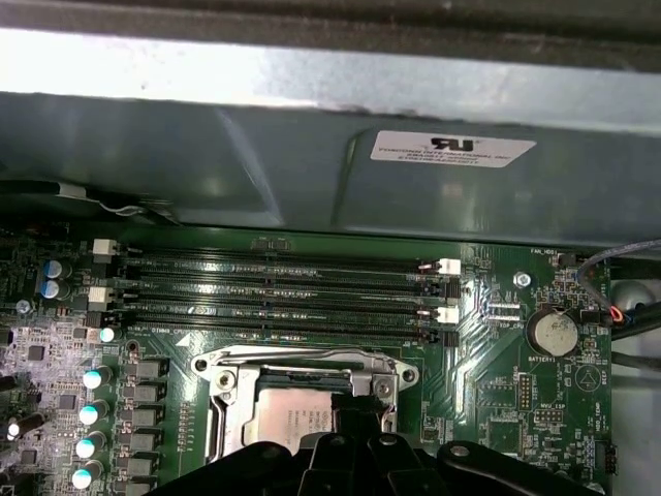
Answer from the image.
**Find a coin battery and give the pixel.**
x=549, y=333

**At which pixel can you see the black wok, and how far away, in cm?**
Can't see any black wok

**How far apart are the surface at x=356, y=447 and the surface at x=145, y=348 in real space, point to point, in cm? Leave out the unit.**
11.8

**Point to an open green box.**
Open green box not visible

**Please report the distance between the lens and the surface at x=410, y=474. (Unit: cm) Leave out the unit.**
9.3

